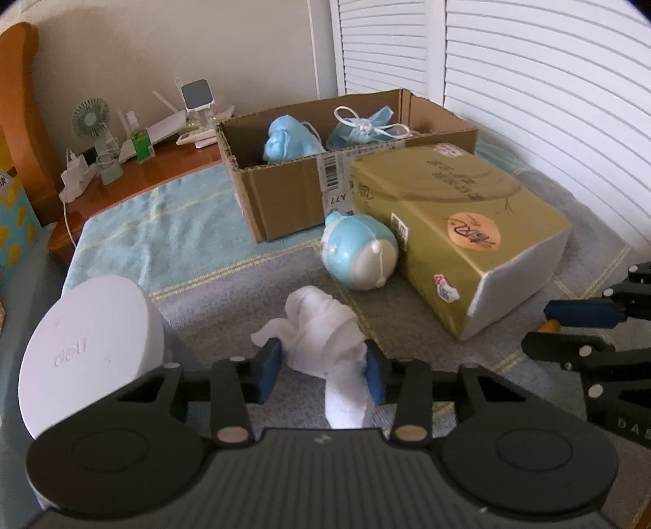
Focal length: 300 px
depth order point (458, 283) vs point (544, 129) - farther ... Point (544, 129).
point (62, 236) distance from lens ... 17.0 inches.
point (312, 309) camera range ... 5.7 inches.
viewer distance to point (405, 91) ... 12.2 inches.
